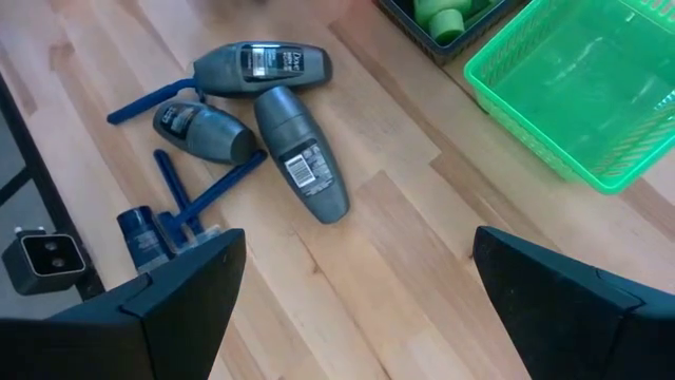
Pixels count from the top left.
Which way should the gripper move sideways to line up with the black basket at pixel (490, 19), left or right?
Right.

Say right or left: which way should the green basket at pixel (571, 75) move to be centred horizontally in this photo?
Left.

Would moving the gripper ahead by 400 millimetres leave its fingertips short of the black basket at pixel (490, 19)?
No.

